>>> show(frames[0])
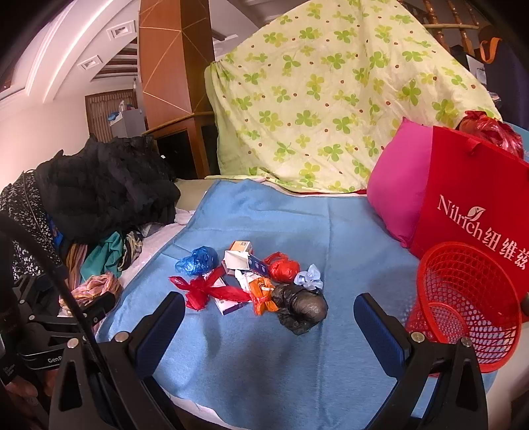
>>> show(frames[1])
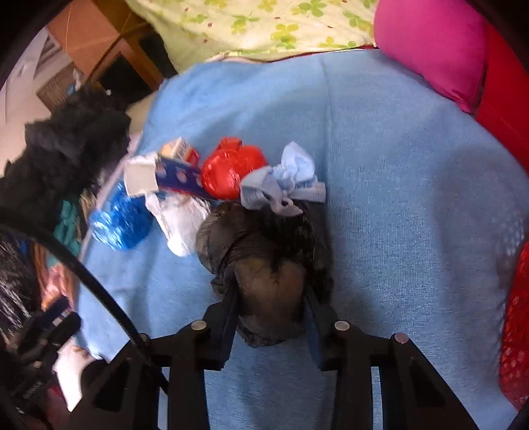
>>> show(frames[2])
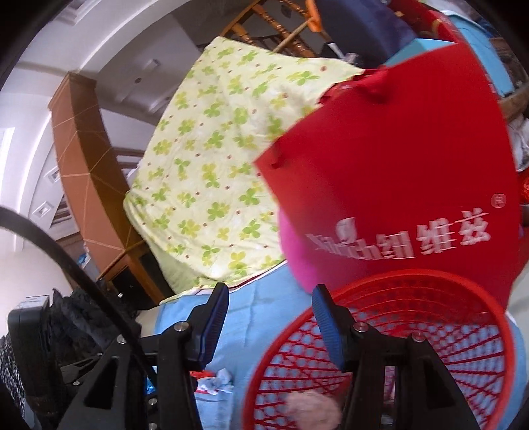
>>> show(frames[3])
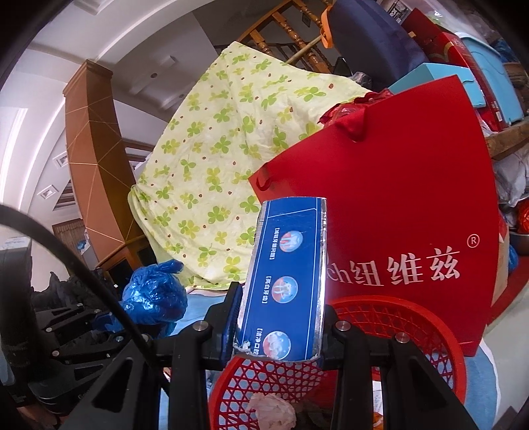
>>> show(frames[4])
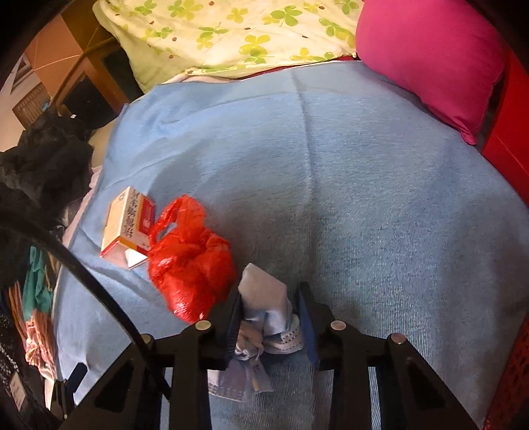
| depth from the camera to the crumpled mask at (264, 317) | 9.9 cm |
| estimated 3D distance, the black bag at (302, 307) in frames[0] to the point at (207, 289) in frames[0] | 20.8 cm |
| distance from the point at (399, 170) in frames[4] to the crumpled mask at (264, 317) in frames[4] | 15.9 cm |
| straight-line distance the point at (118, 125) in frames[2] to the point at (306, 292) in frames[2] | 329.9 cm |
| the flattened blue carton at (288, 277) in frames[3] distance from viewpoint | 9.2 cm |
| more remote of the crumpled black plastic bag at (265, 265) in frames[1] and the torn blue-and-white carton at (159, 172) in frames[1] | the torn blue-and-white carton |
